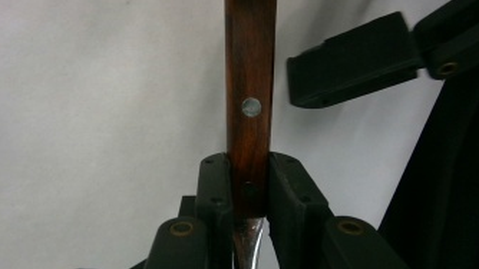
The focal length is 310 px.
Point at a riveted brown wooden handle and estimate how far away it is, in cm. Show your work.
Pixel: (250, 0)
Endpoints: (227, 101), (270, 101)
Span in the image = 270 - 227 = 43 px
True span ≈ 1.1 cm
Depth = focal length * true span / span in the image = 310 * 1.1 / 43 = 7.9 cm
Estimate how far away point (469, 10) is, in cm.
8.9
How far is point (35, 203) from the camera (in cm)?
11.5
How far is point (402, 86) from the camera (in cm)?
14.8
